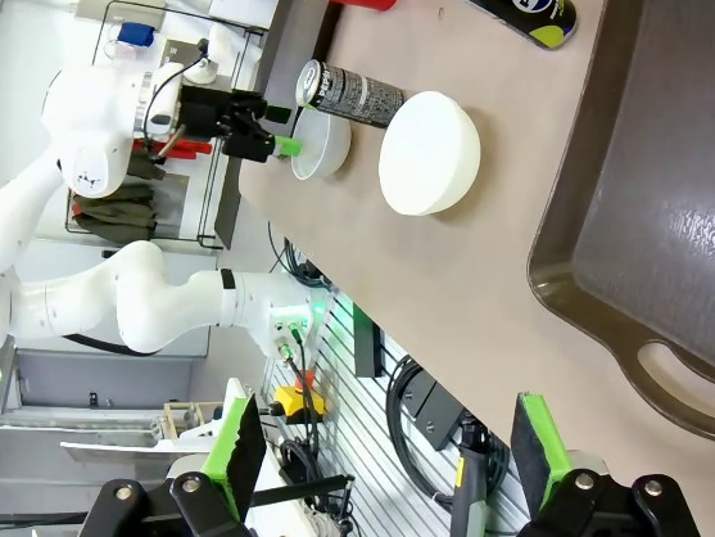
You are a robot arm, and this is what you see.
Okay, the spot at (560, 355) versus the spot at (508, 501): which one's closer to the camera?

The spot at (560, 355).

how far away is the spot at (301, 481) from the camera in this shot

0.907 meters.

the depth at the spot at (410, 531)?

0.662 meters.

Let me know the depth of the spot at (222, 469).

0.100 meters.

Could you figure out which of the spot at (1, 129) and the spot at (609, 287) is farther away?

The spot at (1, 129).

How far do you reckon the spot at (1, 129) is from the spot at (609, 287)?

4.706 meters.

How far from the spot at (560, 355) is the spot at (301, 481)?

0.753 meters.

